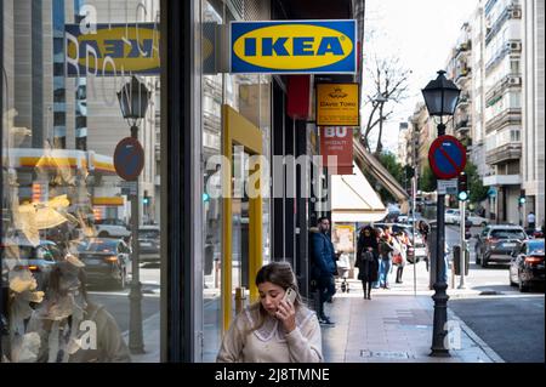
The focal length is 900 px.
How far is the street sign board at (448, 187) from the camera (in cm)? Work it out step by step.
Edges: (437, 186), (457, 186)
Actual size ~ 30.9 cm
Apparent size = 457 - 437 = 20 px
Distance from the camera = focal length * actual size / apparent size = 900 * 30.9 / 20 = 1390.5 cm
